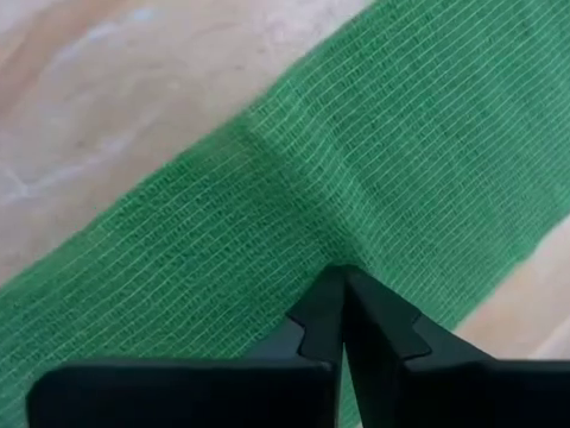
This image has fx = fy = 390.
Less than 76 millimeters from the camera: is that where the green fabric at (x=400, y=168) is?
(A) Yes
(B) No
(B)
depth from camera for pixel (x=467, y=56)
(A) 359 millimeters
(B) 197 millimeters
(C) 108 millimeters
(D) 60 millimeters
(C)
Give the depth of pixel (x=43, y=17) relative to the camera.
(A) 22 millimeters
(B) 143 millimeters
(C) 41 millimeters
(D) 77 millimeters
(D)
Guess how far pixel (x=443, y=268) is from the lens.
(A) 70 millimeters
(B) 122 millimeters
(B)
